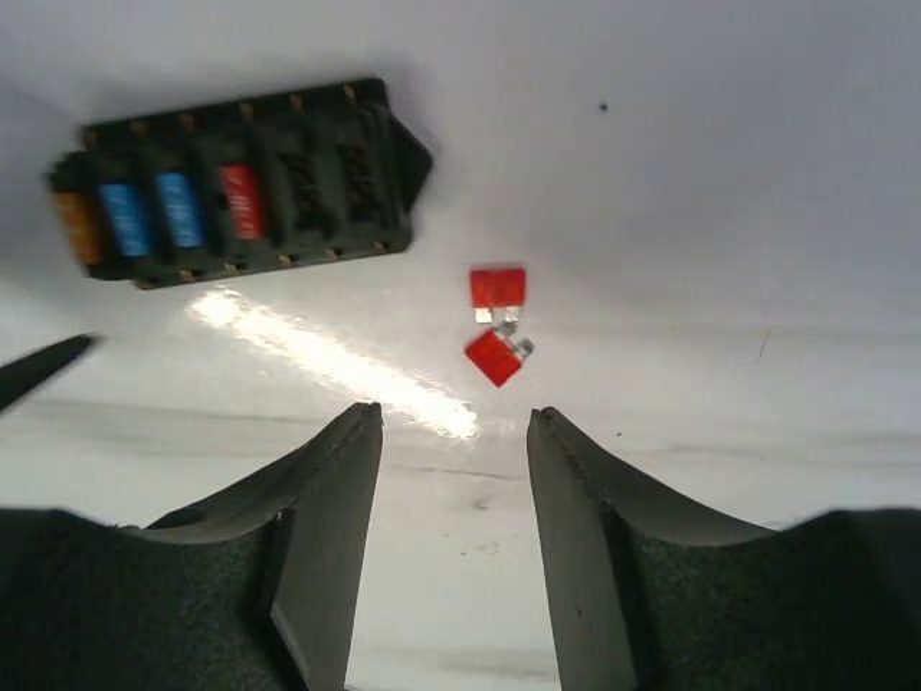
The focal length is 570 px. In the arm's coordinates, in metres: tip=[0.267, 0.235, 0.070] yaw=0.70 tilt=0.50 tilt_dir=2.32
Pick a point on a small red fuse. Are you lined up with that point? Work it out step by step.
Small red fuse: pixel (494, 351)
Going straight down, the gripper lands at: (453, 341)
Error right in the image ~ 0.014 m
Error up in the image ~ -0.003 m
Image right, in the arm's axes = (cos(yaw), sin(yaw)) = (cos(0.70), sin(0.70)) = (0.765, 0.644)
Image up, in the arm's axes = (-sin(yaw), cos(yaw)) = (-0.644, 0.765)
Move = error right * image right + error up * image up = 0.014 * (0.765, 0.644) + (-0.003) * (-0.644, 0.765) = (0.013, 0.007) m
New position = tip + move = (0.267, 0.235) + (0.013, 0.007) = (0.280, 0.242) m
Distance to move = sqrt(0.013**2 + 0.007**2) = 0.015 m
Lined up (within 0.02 m)? 0.015 < 0.02, so yes
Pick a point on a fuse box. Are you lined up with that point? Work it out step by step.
Fuse box: pixel (308, 176)
Going straight down, the gripper lands at: (453, 341)
Error right in the image ~ -0.038 m
Error up in the image ~ 0.058 m
Image right, in the arm's axes = (cos(yaw), sin(yaw)) = (cos(0.70), sin(0.70)) = (0.765, 0.644)
Image up, in the arm's axes = (-sin(yaw), cos(yaw)) = (-0.644, 0.765)
Move = error right * image right + error up * image up = -0.038 * (0.765, 0.644) + 0.058 * (-0.644, 0.765) = (-0.066, 0.020) m
New position = tip + move = (0.267, 0.235) + (-0.066, 0.020) = (0.201, 0.255) m
Distance to move = sqrt((-0.066)**2 + 0.020**2) = 0.069 m
Lined up (within 0.02 m)? 0.069 >= 0.02, so no
